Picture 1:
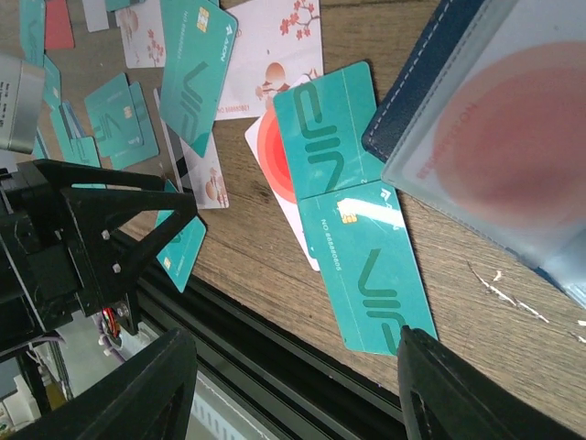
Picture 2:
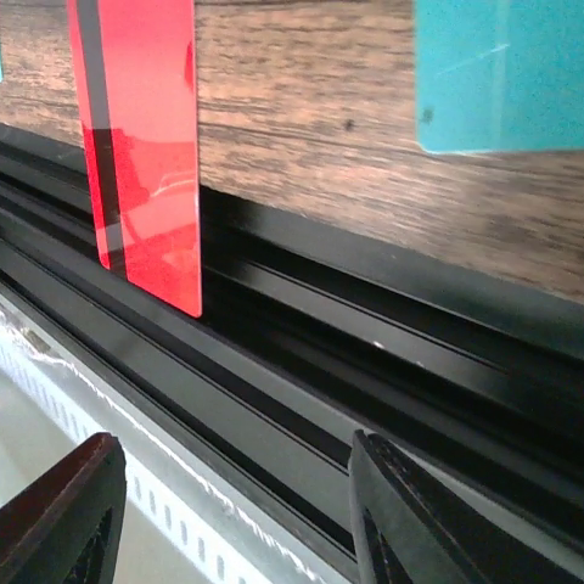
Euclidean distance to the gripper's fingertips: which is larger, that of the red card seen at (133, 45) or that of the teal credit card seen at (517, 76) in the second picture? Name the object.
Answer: The red card.
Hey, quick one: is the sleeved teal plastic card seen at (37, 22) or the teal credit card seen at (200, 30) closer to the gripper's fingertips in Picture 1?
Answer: The teal credit card.
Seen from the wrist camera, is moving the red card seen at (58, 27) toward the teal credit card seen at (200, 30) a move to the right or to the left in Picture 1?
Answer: Right.
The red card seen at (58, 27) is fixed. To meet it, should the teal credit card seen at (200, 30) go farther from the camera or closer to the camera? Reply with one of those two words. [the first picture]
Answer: Farther.
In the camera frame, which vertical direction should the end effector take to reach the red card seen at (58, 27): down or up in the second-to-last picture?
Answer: Up.
